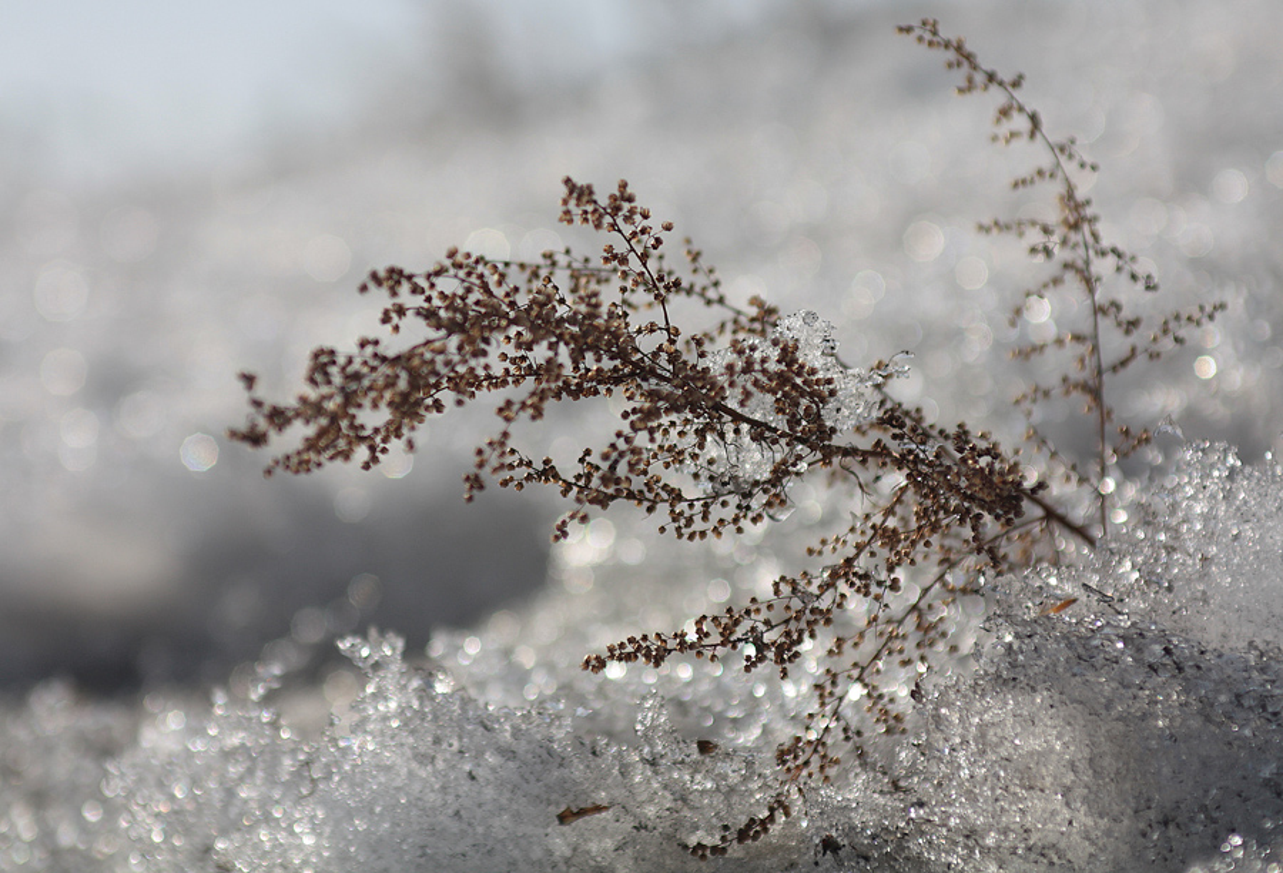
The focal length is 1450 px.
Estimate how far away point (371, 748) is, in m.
0.258
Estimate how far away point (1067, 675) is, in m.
0.233
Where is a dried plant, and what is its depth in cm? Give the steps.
Location: (730, 434)
Edges: (245, 377), (1086, 534)
Span in pixels = √((1086 - 245)² + (534 - 377)²) = 856 px
Physical span ≈ 14.0 cm
Depth = focal length · physical span / span in pixels = 1450 · 14.0 / 856 = 23.7 cm
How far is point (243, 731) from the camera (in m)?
0.292
